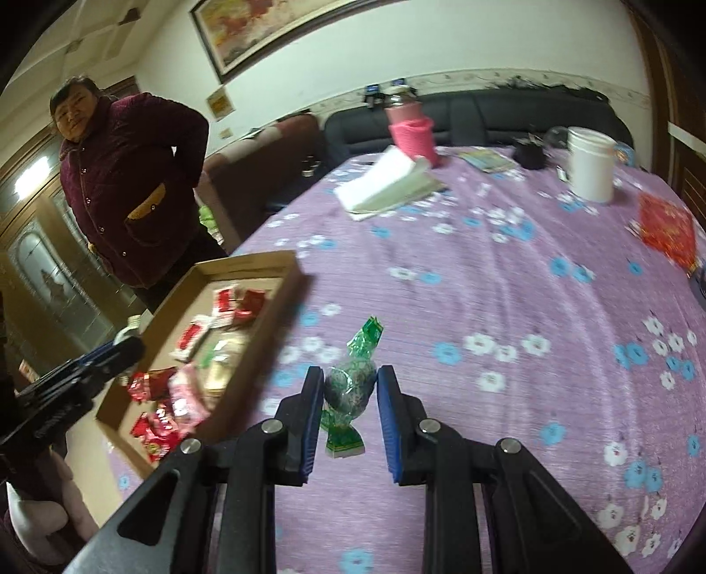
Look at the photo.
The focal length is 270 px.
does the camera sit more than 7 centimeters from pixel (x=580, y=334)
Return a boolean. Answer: True
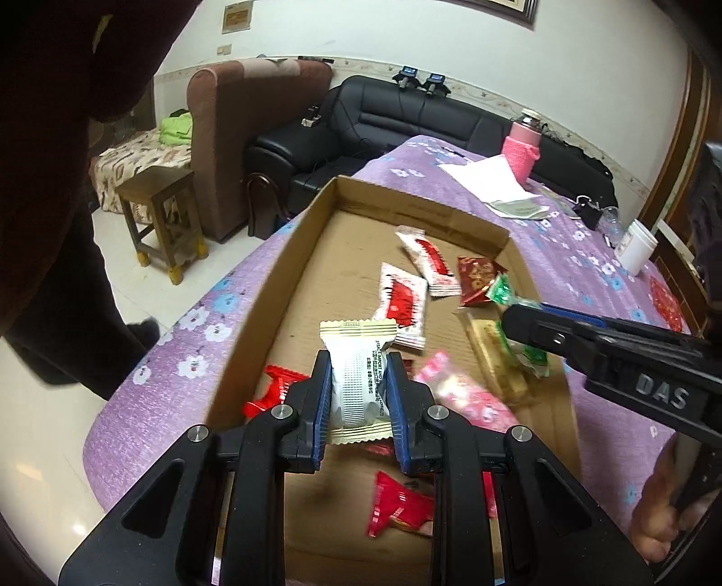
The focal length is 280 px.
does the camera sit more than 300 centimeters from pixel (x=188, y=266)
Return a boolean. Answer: False
